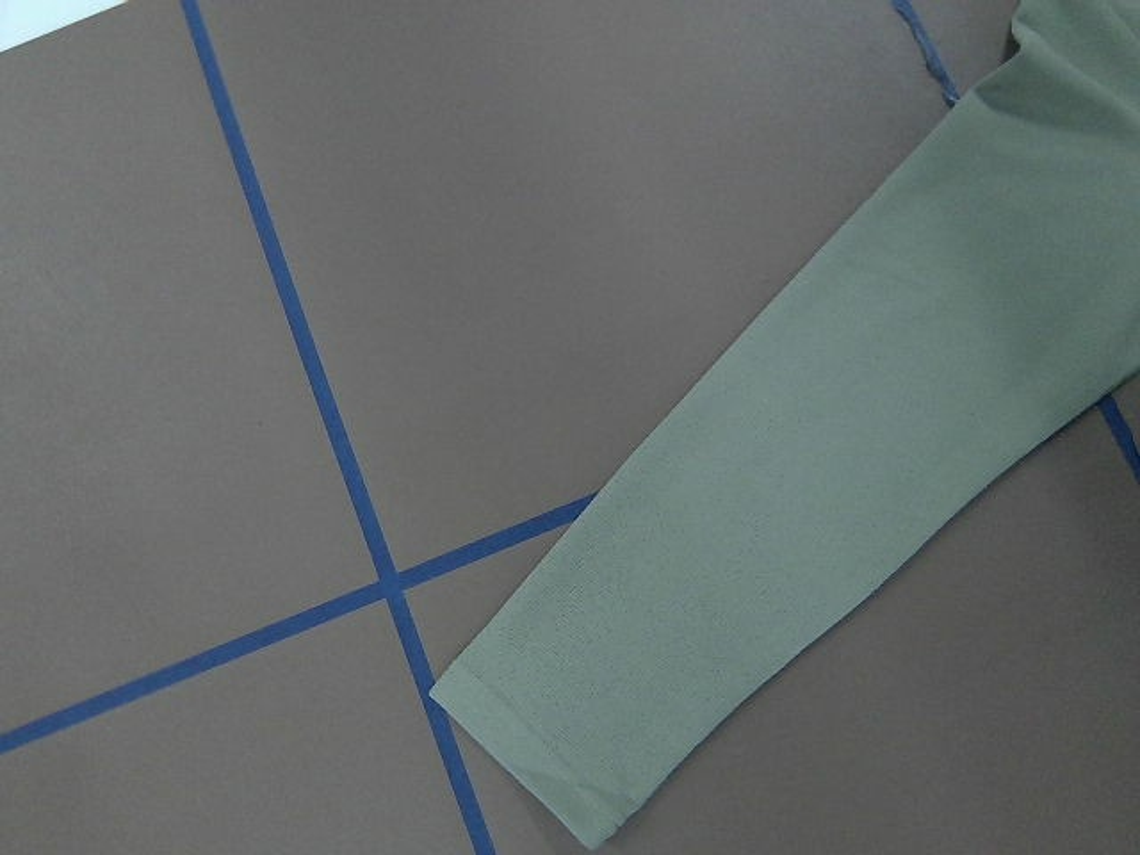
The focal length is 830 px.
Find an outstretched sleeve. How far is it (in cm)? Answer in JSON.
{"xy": [836, 480], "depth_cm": 45.3}
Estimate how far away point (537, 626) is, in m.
0.448
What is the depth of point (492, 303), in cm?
47.9
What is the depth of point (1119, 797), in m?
0.421
